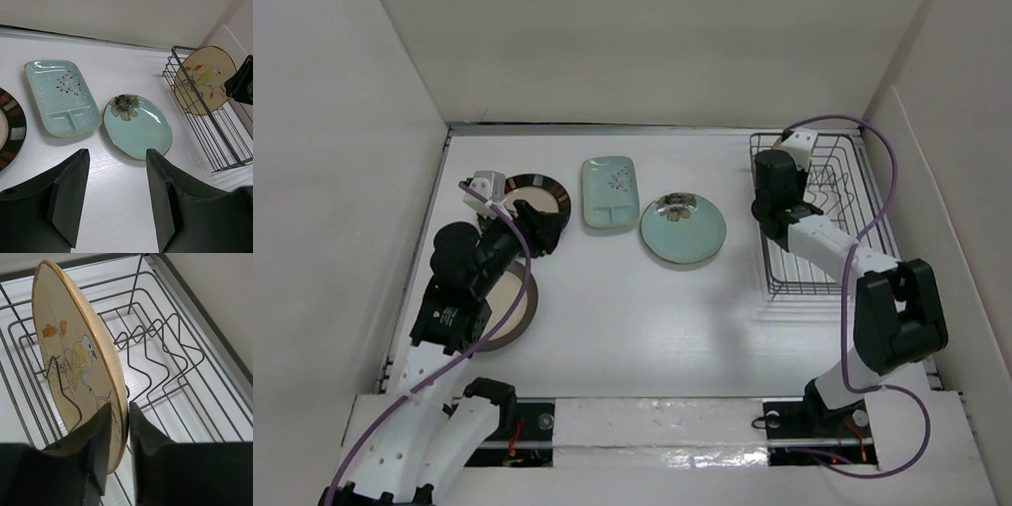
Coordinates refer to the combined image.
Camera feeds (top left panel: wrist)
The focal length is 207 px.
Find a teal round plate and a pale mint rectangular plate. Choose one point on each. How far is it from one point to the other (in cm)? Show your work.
Teal round plate: pixel (137, 125), depth ≈ 54.5 cm
Pale mint rectangular plate: pixel (61, 97), depth ≈ 48.7 cm
Difference across the image ≈ 19.4 cm
Depth difference = 54.5 − 48.7 = 5.8 cm
Distance = √(difference across the image² + depth difference²) = √(19.4² + 5.8²) = 20.2 cm
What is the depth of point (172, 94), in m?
0.688
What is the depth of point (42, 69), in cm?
50.0
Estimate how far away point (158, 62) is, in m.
0.756
